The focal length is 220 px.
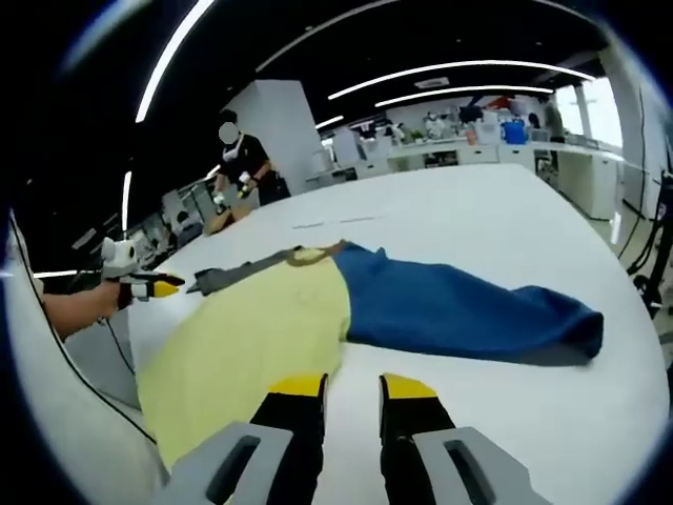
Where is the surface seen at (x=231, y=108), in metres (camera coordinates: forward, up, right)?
(2.416, 2.458, -1.778)

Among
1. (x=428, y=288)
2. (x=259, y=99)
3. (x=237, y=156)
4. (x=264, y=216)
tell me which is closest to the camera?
(x=428, y=288)

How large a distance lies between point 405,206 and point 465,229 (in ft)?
0.697

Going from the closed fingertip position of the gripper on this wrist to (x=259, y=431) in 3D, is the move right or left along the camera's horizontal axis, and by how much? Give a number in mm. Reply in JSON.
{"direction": "left", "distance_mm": 38}

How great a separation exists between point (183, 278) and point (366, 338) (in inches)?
29.09

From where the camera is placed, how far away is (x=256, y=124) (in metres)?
2.452

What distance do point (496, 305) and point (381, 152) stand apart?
248.8cm

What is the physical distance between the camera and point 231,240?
2.728 ft

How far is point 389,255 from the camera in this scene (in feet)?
1.116

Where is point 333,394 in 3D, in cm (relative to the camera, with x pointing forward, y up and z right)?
(16.7, -10.5, -1.2)

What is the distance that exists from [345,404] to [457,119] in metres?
6.399

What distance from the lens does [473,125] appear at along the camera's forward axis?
5.430ft

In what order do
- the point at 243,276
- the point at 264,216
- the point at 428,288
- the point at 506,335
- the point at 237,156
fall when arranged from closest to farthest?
the point at 506,335 → the point at 428,288 → the point at 243,276 → the point at 264,216 → the point at 237,156

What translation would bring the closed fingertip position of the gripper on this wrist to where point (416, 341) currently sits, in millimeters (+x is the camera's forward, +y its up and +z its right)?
(58, -9, 50)

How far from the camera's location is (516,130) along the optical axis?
4.737 feet

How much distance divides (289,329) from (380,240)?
22.8cm

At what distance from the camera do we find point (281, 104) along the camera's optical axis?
2.501 metres

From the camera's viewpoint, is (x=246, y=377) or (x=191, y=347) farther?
(x=191, y=347)

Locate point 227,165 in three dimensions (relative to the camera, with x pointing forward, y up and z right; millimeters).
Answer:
(1450, 823, -955)

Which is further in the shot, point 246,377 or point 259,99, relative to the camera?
point 259,99

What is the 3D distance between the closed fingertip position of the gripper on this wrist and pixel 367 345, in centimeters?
8.1

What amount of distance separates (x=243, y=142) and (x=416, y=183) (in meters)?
1.464

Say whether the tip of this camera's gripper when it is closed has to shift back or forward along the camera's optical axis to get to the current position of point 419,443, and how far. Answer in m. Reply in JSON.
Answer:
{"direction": "back", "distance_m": 0.077}

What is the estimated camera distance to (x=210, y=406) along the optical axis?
0.173 metres

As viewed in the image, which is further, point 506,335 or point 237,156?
point 237,156

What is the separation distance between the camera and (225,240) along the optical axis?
2.947 ft

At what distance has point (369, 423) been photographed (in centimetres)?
13.6
